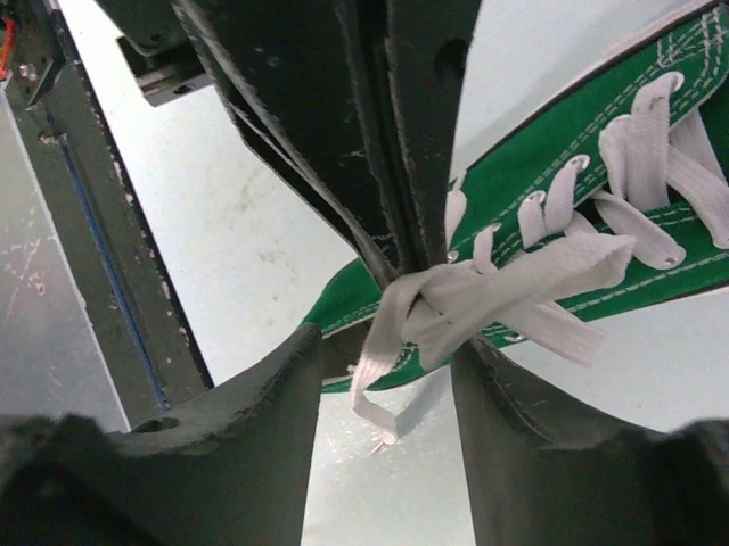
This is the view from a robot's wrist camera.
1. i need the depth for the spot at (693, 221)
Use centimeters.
13.0 centimeters
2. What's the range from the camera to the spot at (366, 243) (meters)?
0.115 meters
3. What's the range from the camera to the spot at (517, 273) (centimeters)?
9.7 centimeters
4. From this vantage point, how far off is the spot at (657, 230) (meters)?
0.131 meters
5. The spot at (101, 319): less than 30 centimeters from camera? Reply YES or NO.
NO
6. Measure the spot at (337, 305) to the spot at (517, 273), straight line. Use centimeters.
12.8 centimeters
